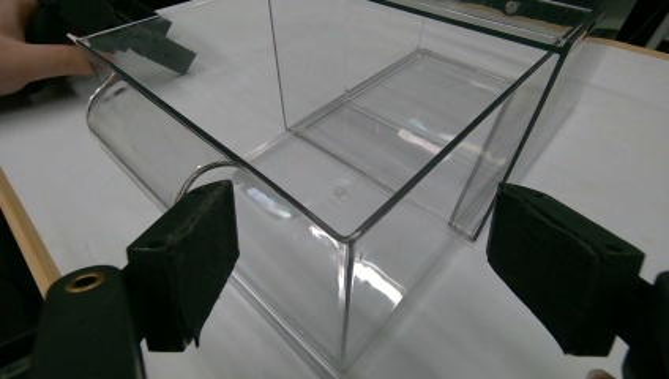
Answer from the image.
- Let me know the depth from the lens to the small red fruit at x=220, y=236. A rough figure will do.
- No small red fruit in view, so I can't say.
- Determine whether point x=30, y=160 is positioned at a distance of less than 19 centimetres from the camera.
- No.
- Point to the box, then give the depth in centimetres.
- x=379, y=119, 27 centimetres
